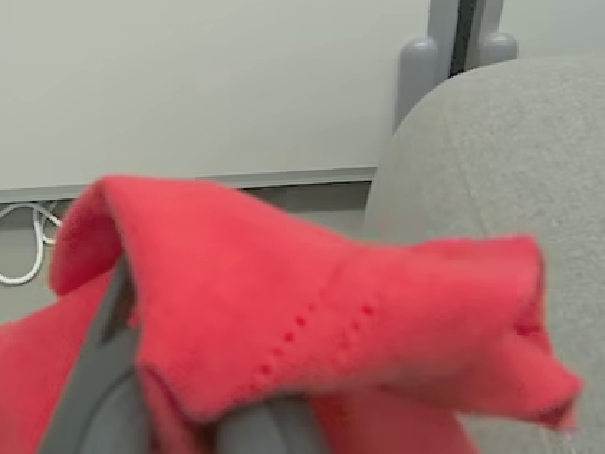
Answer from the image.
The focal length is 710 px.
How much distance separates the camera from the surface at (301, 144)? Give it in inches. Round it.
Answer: 32
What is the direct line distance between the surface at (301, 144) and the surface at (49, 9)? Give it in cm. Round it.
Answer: 32
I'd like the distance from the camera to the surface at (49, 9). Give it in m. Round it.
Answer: 0.68
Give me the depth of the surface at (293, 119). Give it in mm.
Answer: 799
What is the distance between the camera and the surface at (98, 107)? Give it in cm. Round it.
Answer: 76
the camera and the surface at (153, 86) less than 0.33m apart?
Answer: no
